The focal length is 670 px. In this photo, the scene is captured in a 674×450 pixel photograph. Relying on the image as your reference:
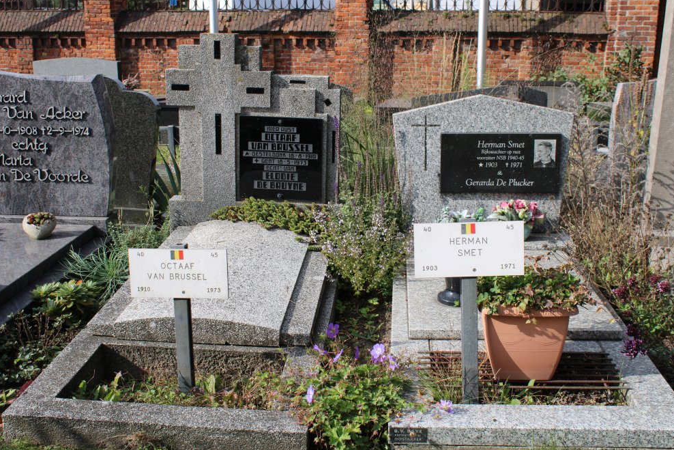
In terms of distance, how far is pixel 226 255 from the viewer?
3.32 m

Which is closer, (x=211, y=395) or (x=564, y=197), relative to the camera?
(x=211, y=395)

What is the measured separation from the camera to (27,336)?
14.2ft

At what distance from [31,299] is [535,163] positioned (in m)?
4.09

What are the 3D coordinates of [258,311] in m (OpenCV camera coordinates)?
(-0.48, 0.53, 4.13)

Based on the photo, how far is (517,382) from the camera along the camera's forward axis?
3568mm

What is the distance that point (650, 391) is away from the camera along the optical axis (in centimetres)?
340

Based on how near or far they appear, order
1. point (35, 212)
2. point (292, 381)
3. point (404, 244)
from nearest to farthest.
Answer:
point (292, 381)
point (404, 244)
point (35, 212)

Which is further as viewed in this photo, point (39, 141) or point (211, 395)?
point (39, 141)

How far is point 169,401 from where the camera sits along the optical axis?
11.8 ft

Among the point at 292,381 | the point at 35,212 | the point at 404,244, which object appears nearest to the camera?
the point at 292,381

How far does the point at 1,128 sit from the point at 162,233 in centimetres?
170

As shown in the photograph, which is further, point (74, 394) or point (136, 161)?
point (136, 161)

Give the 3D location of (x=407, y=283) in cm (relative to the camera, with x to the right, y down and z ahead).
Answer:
(51, 42, 490)

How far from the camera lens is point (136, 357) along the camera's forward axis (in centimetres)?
407

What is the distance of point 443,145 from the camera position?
5.73 meters

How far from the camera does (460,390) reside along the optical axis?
3.44 metres

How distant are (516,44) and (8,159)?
34.8 feet

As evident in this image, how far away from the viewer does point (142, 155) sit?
21.7ft

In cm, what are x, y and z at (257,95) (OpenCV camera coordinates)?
(-68, -111, 579)

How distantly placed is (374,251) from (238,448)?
82.6 inches

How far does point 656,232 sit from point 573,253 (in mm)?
948

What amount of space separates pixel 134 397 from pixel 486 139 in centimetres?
351
